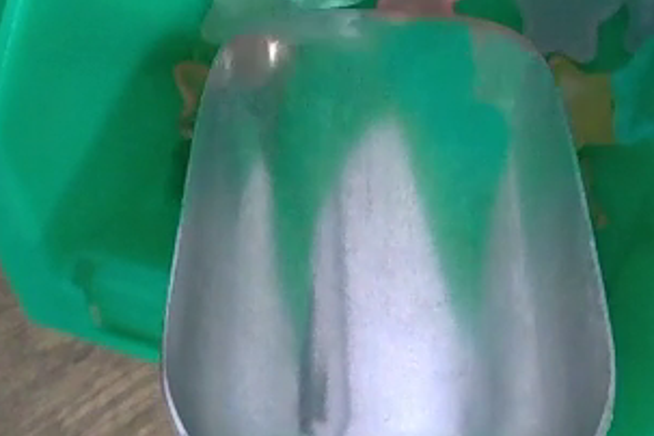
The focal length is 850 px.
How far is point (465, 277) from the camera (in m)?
0.118
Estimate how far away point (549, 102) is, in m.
0.131
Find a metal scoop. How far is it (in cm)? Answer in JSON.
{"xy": [389, 339], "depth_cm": 11.4}
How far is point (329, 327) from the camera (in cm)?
11.4
